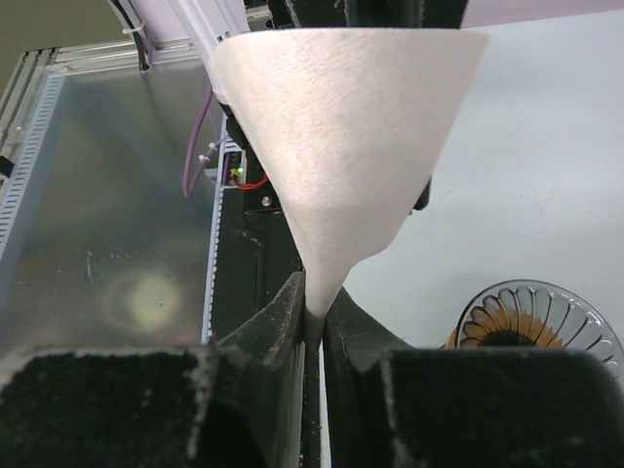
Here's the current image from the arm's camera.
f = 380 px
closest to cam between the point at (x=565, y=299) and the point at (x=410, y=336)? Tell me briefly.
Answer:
Looks like the point at (x=565, y=299).
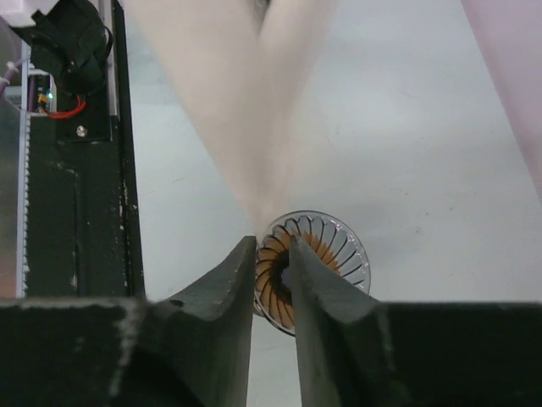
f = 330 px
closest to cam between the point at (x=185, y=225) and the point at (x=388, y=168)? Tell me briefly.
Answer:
Looks like the point at (x=185, y=225).
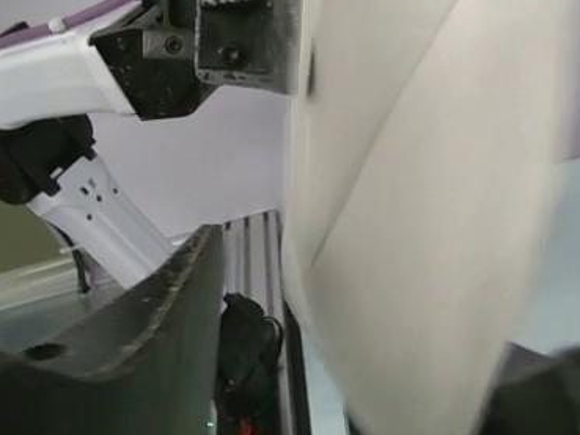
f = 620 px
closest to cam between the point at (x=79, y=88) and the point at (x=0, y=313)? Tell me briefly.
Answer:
Looks like the point at (x=79, y=88).
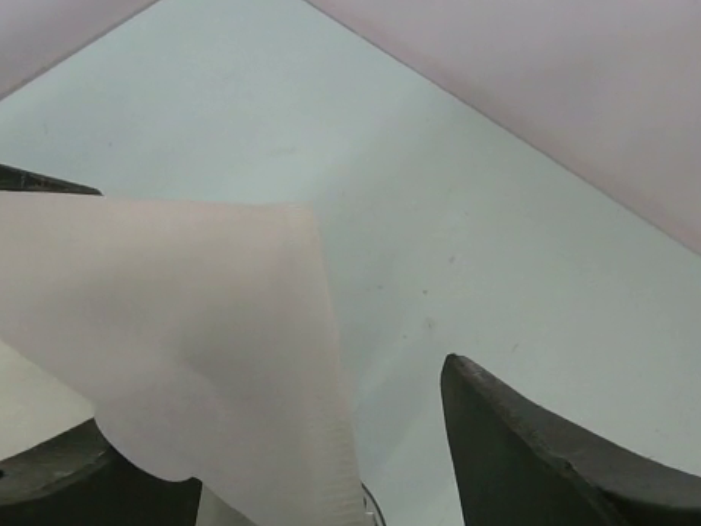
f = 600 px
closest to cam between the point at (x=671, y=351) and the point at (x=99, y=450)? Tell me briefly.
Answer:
Looks like the point at (x=99, y=450).
